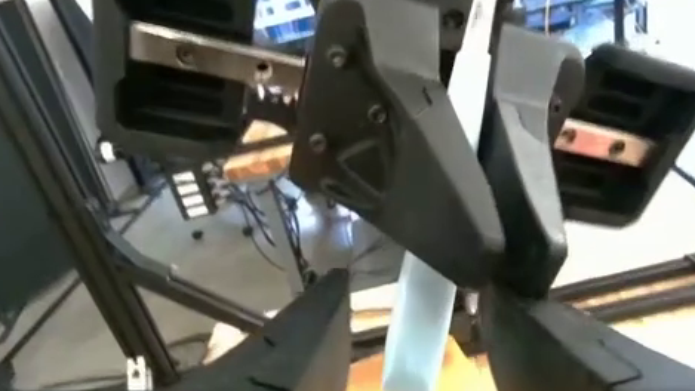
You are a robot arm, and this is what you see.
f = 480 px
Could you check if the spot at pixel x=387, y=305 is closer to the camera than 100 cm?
yes

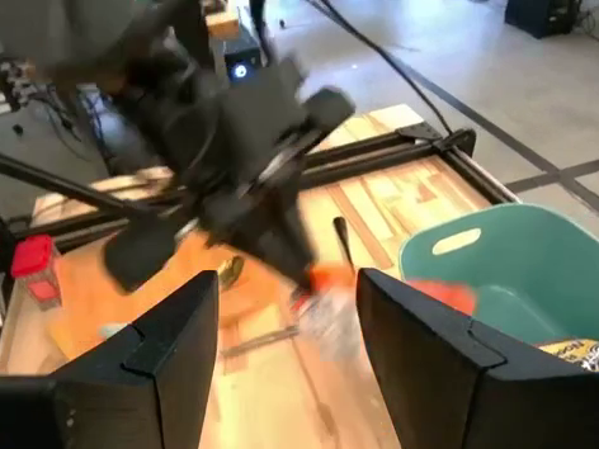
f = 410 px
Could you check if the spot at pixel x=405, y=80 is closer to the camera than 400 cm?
yes

